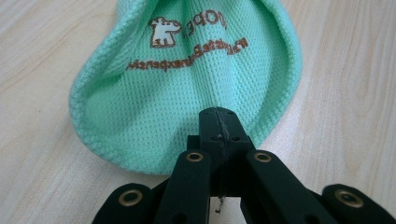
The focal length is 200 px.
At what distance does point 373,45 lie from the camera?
15.3cm

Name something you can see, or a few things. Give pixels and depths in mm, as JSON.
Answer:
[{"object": "green cloth", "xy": [187, 89], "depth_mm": 101}]

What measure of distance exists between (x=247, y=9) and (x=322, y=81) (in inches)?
2.73

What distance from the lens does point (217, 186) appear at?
0.075 m

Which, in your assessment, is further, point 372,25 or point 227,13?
point 372,25

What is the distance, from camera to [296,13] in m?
0.155

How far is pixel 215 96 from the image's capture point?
99 mm

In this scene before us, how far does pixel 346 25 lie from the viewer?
157 mm

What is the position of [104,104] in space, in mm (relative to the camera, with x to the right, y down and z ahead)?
(-44, -3, 94)

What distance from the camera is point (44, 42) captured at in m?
0.122

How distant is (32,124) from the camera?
0.106 metres

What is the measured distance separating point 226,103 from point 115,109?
5.3 cm

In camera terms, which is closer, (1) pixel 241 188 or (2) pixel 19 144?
(1) pixel 241 188

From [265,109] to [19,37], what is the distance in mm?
150

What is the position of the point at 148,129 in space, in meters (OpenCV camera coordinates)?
(-0.023, 0.008, 0.094)

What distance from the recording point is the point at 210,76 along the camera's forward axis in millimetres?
99

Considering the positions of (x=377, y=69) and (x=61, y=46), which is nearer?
(x=61, y=46)
